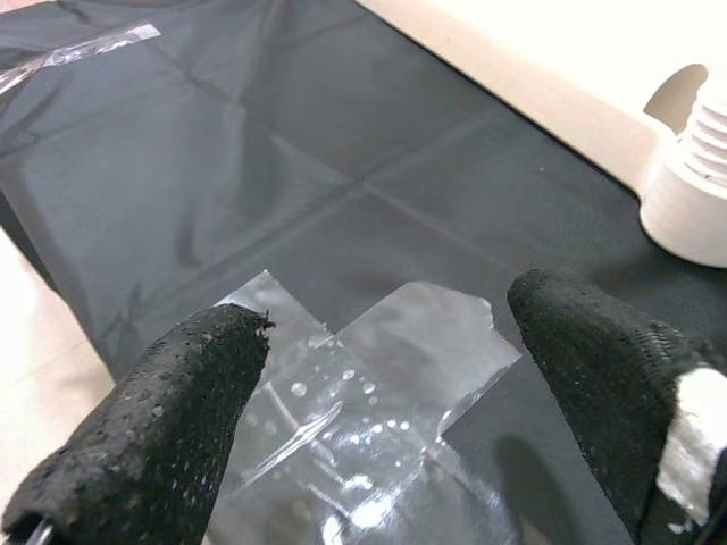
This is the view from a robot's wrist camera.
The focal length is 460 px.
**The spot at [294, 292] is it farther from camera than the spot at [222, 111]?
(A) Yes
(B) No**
B

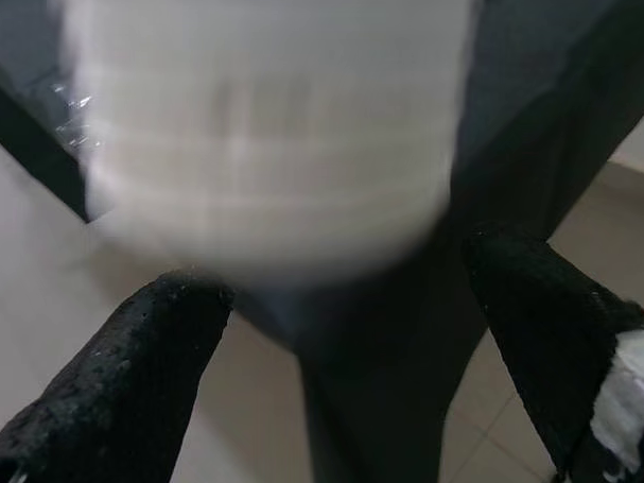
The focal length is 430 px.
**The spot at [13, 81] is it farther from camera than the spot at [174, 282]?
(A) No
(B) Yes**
B

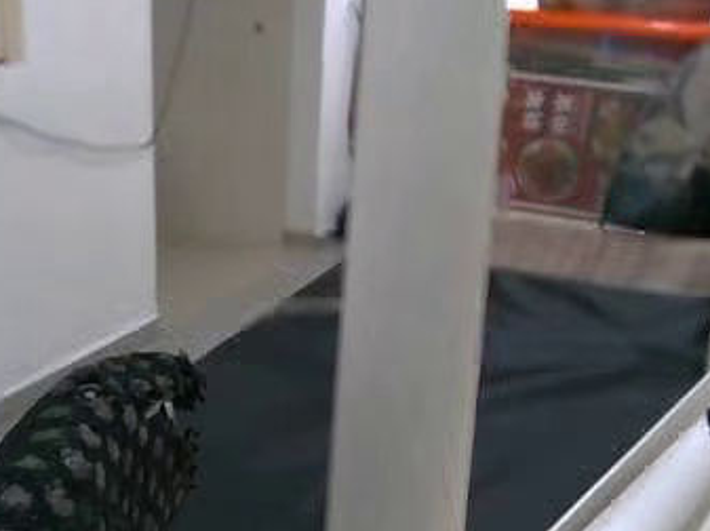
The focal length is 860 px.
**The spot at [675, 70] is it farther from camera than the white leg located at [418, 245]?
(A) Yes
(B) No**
A

